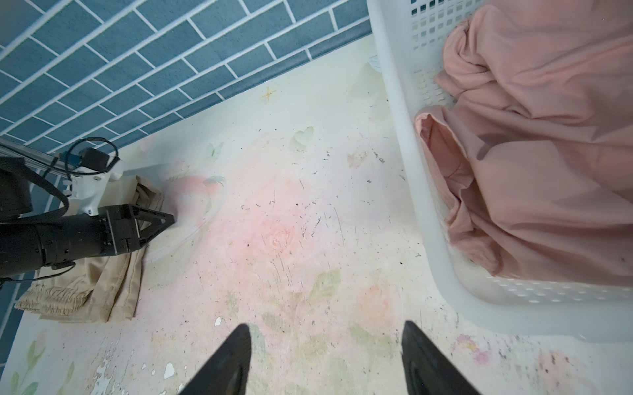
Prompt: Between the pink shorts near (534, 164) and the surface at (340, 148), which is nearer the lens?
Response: the pink shorts near (534, 164)

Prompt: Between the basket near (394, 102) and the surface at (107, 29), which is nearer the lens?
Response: the basket near (394, 102)

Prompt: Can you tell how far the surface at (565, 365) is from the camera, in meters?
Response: 0.183 meters

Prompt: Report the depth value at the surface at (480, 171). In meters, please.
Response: 0.181 meters

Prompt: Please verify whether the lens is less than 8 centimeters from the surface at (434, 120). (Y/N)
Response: N

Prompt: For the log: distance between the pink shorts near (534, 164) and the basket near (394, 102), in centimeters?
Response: 11.5 centimeters

